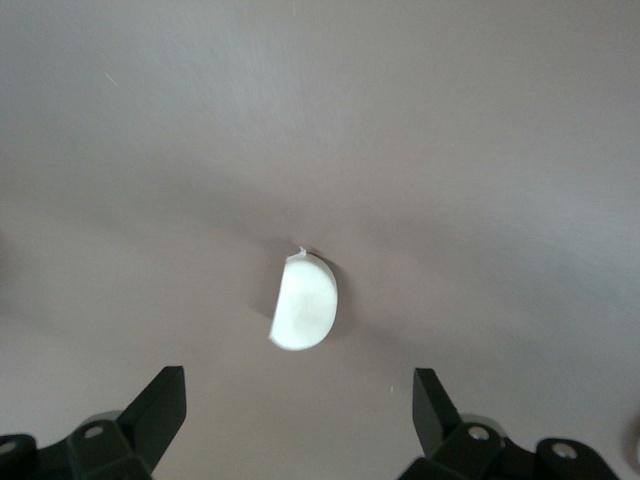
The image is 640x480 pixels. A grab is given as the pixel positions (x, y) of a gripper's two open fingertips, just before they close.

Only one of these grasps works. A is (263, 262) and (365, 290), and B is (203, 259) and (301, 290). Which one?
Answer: A

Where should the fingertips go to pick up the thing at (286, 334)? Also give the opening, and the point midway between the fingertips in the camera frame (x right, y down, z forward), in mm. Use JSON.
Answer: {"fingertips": [[268, 289], [352, 307]], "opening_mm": 63, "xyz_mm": [-9, 40, 283]}

